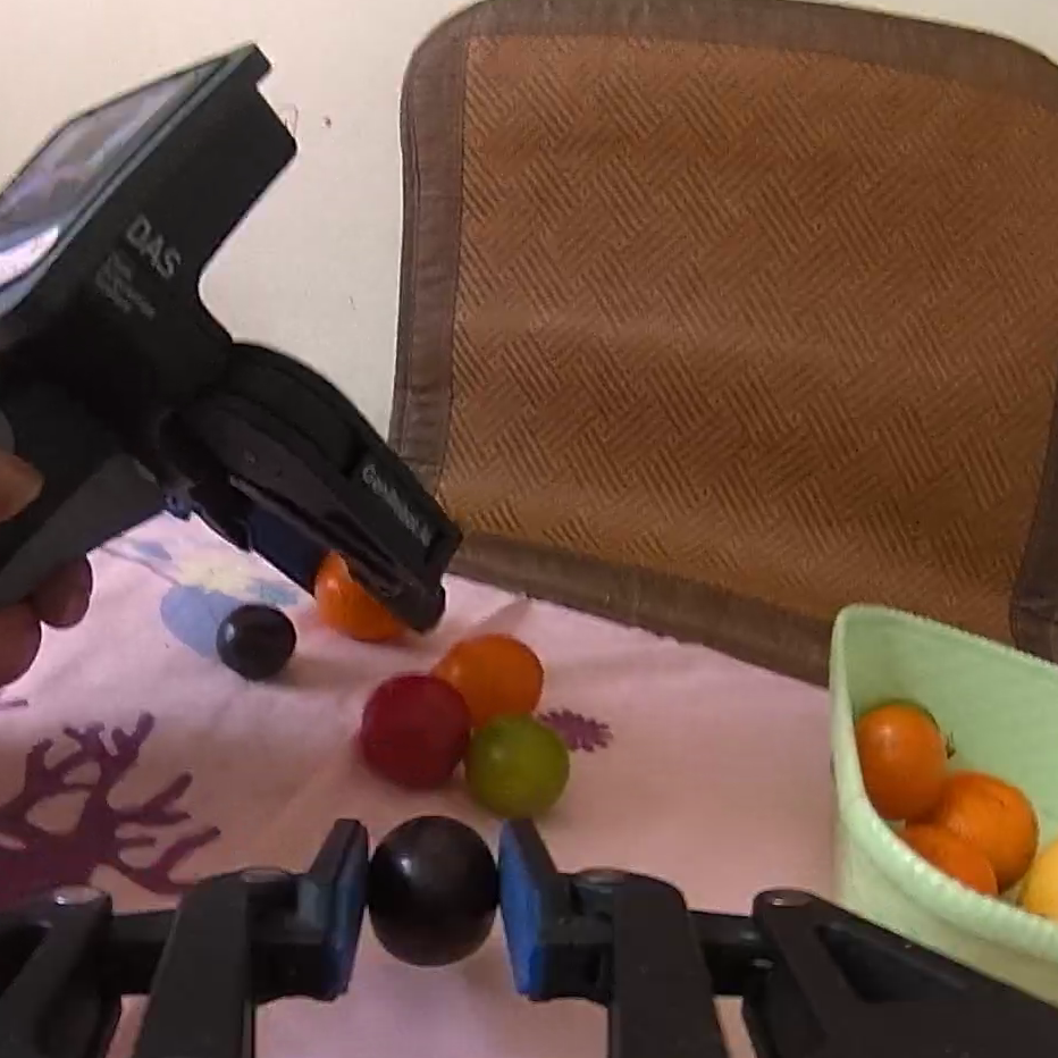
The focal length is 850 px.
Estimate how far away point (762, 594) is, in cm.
38.9
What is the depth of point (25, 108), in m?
0.50
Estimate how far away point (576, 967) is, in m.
0.09
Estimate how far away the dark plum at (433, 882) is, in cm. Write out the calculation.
Real span ≈ 2.5 cm
Edges: (433, 815), (433, 966)
Span in pixels = 966 − 815 = 151 px
Depth = focal length × real span / span in pixels = 850 × 2.5 / 151 = 14.1 cm
